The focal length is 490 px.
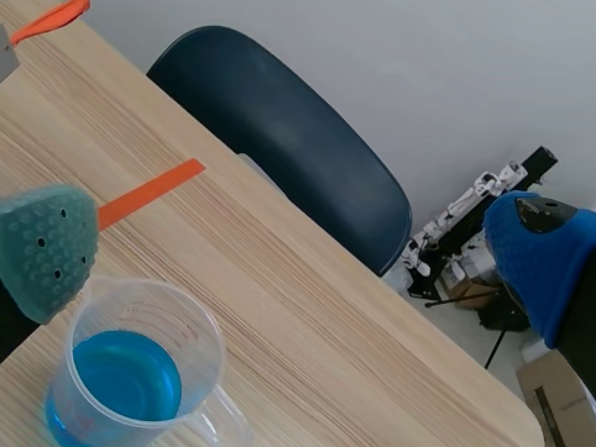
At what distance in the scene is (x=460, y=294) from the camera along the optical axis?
2.088m

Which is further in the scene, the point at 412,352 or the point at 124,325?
the point at 412,352

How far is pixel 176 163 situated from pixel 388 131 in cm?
111.1

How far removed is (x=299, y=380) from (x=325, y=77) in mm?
1058

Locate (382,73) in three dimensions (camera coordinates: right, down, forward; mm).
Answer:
(246, -437, 1371)

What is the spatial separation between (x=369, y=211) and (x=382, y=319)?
15.4cm

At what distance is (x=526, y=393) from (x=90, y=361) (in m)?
2.101

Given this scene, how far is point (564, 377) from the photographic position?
1.895 m

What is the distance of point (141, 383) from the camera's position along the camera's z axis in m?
0.346

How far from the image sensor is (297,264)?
0.549 meters

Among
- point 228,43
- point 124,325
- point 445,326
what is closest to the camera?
point 124,325

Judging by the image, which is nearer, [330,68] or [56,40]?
[56,40]

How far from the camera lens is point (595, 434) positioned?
5.476ft

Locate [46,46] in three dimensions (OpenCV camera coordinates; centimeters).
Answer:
(-28.3, -20.0, 55.3)

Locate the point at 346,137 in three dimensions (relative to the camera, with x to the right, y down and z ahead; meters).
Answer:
(0.070, -0.123, 0.683)

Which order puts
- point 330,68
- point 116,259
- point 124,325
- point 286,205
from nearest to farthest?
point 124,325
point 116,259
point 286,205
point 330,68

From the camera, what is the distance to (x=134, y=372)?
34.7 cm

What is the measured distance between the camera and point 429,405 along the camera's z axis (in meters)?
0.518

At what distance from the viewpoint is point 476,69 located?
1.428 meters

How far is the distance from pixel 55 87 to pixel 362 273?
404 millimetres

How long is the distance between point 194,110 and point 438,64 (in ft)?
3.084

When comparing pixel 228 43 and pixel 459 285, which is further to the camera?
pixel 459 285

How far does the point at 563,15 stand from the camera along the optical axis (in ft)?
4.405
